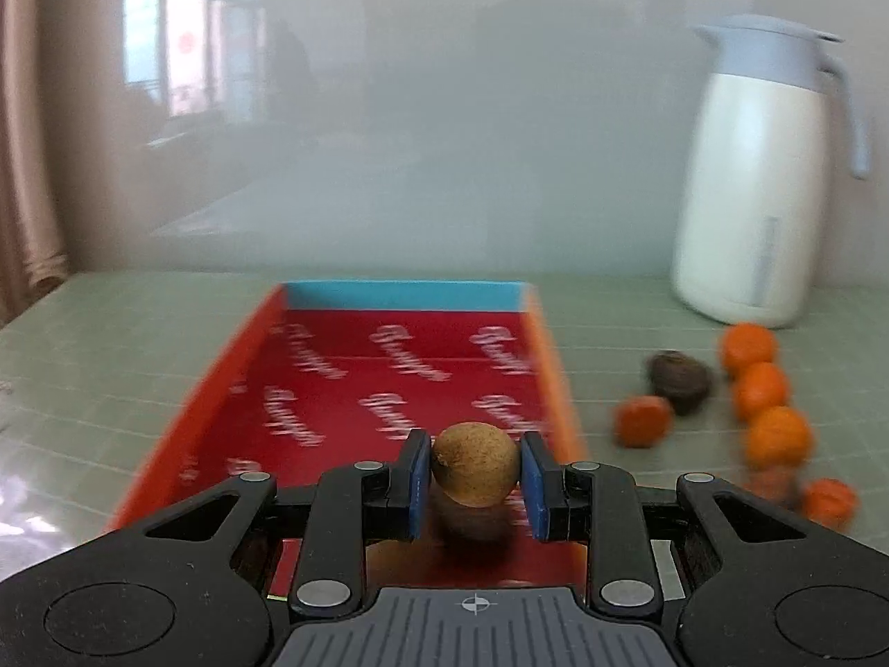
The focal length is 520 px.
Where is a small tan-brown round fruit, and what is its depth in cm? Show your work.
Pixel: (474, 457)
Endpoints: (475, 422), (475, 507)
Apparent size = 507 - 422 = 85 px
True size ≈ 2.3 cm
Depth = focal length × true size / apparent size = 520 × 2.3 / 85 = 14.1 cm
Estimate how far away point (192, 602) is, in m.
0.05
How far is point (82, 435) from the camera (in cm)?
25.3
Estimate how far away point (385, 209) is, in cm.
51.2
